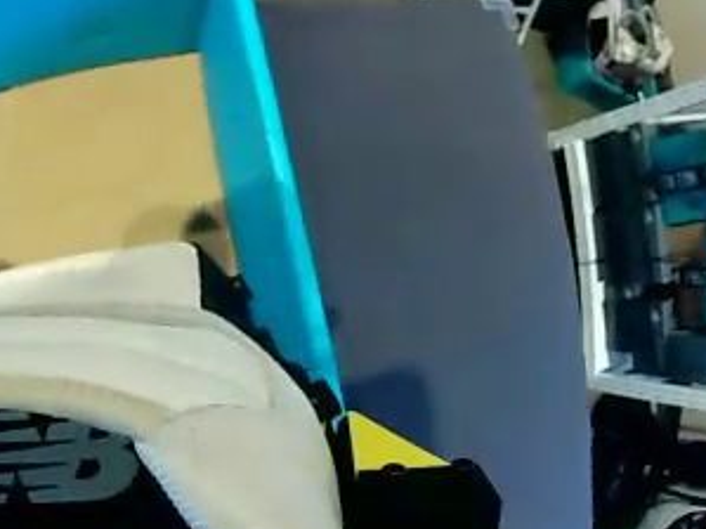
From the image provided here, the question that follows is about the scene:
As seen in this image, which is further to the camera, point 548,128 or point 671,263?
point 548,128

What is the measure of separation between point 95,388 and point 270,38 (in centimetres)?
35.7

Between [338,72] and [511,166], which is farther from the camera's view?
[511,166]

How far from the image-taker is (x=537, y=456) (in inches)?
17.76

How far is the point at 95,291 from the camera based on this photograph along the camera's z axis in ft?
0.357

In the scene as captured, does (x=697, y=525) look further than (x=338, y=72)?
Yes

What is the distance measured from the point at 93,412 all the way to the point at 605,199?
4.792 feet

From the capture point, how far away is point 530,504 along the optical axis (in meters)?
0.448

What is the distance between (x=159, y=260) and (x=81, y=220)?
0.220 metres

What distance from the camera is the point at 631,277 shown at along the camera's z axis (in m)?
1.245

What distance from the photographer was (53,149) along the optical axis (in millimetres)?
292

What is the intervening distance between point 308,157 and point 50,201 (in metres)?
0.194

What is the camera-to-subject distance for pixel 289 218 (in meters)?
0.218

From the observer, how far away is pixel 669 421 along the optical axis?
5.093 feet

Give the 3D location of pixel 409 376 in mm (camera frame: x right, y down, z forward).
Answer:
(47, 92, 399)

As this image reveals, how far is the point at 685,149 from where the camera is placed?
3.418 feet

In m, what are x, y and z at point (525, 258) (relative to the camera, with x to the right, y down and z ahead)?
(0.162, -0.004, 0.448)
